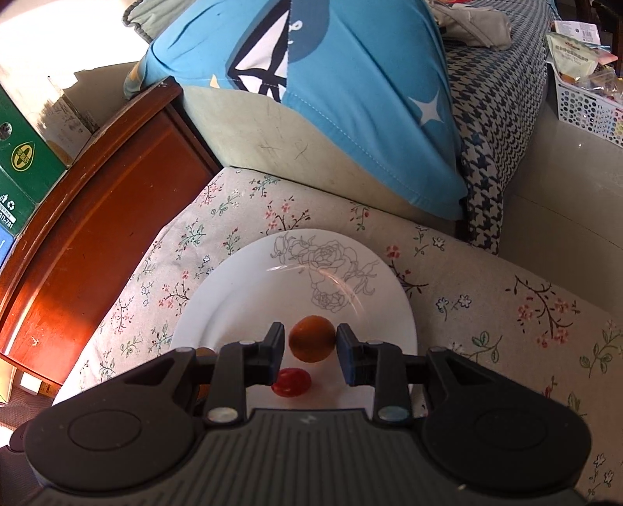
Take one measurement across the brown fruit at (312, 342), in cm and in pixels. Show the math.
Actual size ≈ 2.5 cm
Endpoints: (312, 315), (312, 362)
Size in pixels = 362 − 315 = 47 px
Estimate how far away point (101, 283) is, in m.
0.33
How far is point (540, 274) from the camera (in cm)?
44.1
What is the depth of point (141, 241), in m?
0.35
